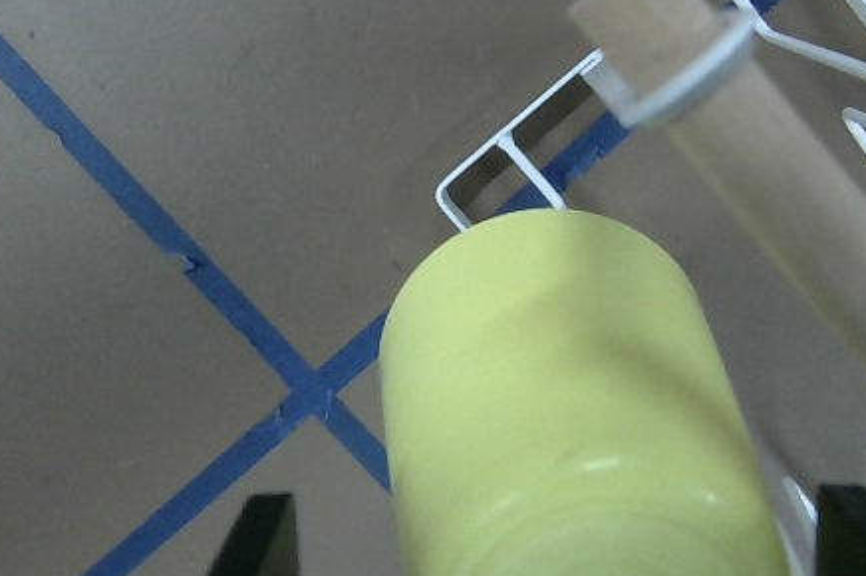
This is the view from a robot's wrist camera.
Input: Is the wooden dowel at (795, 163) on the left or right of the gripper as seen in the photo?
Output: right
